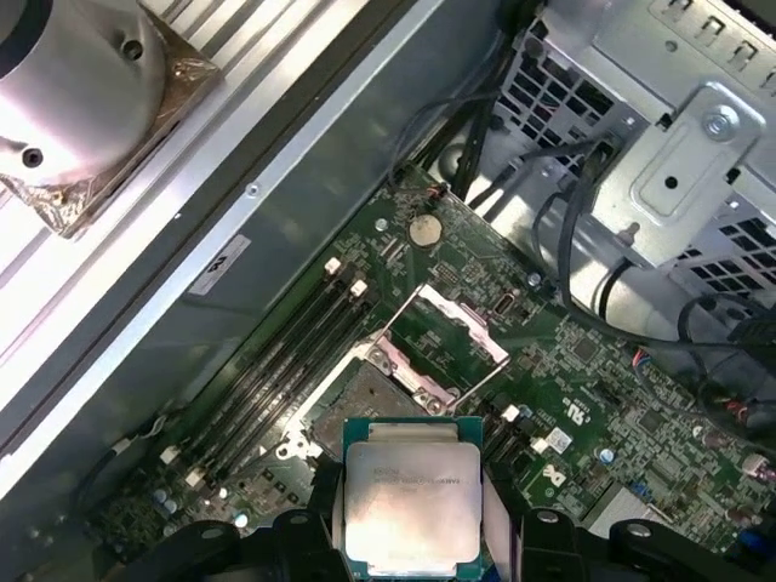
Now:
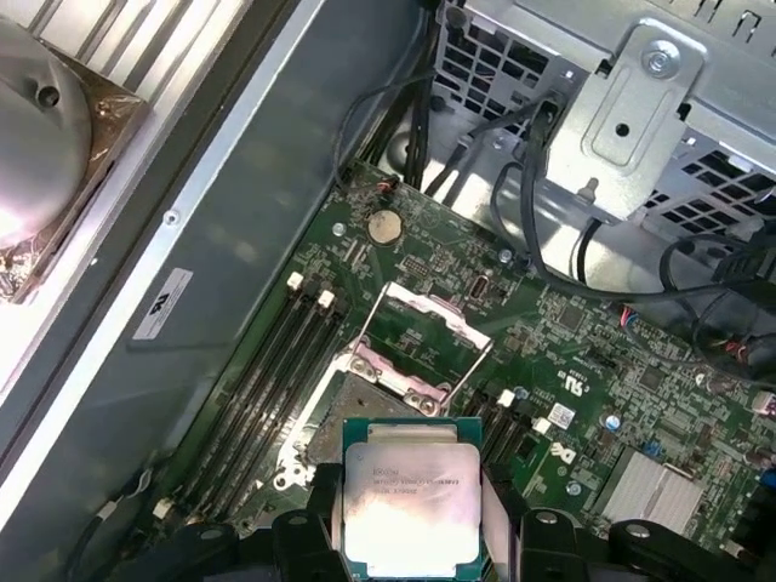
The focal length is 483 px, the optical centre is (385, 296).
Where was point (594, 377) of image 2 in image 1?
[597, 410]
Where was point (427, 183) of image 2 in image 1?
[472, 196]
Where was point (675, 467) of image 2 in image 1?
[658, 509]
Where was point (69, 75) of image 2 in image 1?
[153, 33]
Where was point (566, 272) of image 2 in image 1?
[589, 305]
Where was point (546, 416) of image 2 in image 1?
[544, 437]
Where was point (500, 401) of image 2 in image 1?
[504, 415]
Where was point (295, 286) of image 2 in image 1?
[331, 271]
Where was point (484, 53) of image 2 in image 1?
[552, 86]
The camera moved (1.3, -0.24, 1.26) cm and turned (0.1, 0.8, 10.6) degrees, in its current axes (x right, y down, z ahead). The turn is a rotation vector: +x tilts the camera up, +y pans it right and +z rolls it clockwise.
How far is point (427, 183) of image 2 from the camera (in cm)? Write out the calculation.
Match in image 1: (472, 196)
Lens distortion: small
Corrected for the turn = (472, 196) rotated by (-0.1, -0.8, -10.6) degrees = (445, 183)
Shift in x = 445 - 427 = 18 px
Pixels from centre = 445 - 385 = 60 px
Depth = (focal length * move right - pixels from centre * move ahead) / shift = (483 * 1.3 - 60 * 1.26) / 18 = (627.9 - 75.6) / 18 = 552.3 / 18 = 30.7 cm
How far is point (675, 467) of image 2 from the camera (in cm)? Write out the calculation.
Match in image 1: (658, 509)
Lens distortion: small
Corrected for the turn = (658, 509) rotated by (-0.1, -0.8, -10.6) degrees = (684, 455)
Shift in y = 455 - 467 = -12 px
Pixels from centre = 455 - 296 = 159 px
Depth = (focal length * move down - pixels from centre * move ahead) / shift = (483 * (-0.24) - 159 * 1.26) / (-12) = (-115.92 - 200.34) / (-12) = -316.26 / (-12) = 26.4 cm
